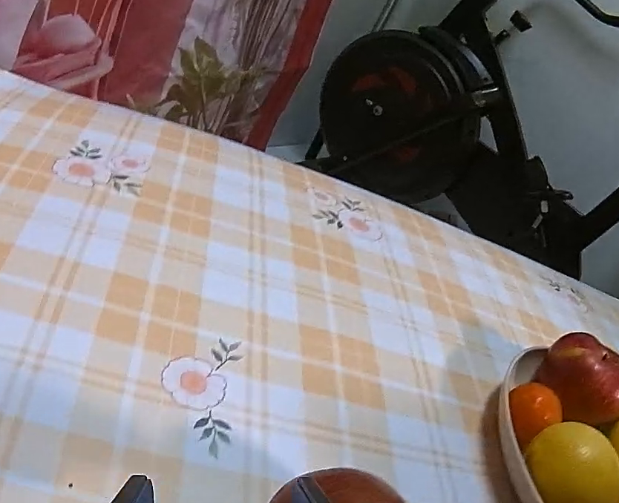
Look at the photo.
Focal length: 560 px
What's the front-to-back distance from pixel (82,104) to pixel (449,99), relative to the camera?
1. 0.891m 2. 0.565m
1.
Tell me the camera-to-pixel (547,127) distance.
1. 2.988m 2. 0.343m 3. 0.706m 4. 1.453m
4.
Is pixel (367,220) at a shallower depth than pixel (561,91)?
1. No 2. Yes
2.
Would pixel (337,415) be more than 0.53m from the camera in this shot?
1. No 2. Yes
1.
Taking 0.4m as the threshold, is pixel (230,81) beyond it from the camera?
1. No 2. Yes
2.
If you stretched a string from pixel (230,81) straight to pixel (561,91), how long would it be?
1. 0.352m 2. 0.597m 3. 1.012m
3.
